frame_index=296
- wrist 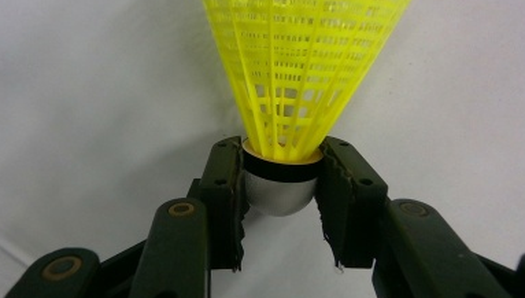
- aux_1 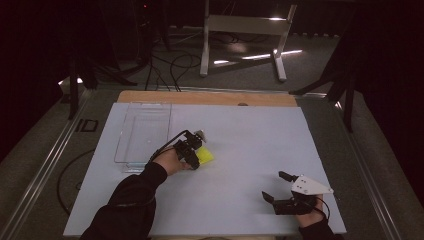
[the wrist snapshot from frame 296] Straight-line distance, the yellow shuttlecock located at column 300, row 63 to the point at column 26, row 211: 111 millimetres.
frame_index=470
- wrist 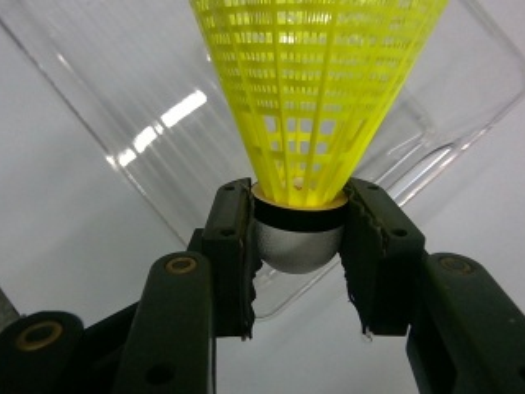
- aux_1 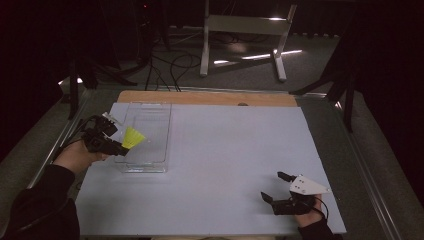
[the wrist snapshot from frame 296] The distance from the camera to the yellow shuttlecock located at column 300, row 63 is 65 millimetres.
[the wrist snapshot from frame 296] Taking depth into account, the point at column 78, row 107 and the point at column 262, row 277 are 96 millimetres apart.
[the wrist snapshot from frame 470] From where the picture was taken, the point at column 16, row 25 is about 211 millimetres away.
